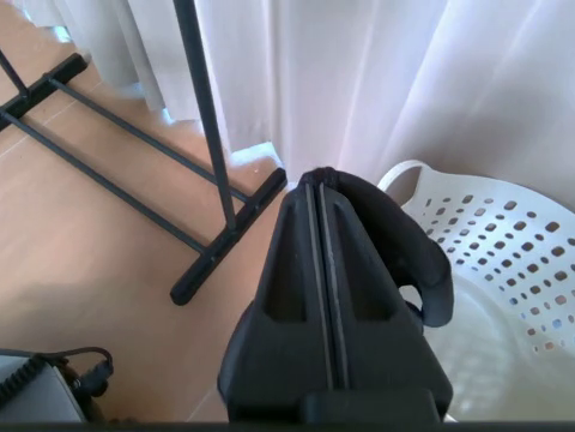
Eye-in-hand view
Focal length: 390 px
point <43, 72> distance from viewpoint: 119.0 cm
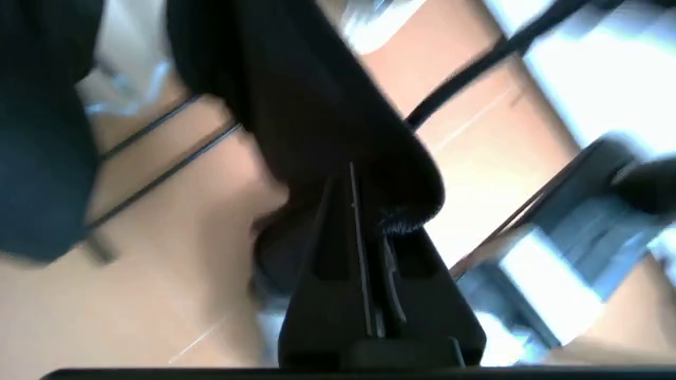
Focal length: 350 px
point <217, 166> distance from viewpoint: 121.7 cm
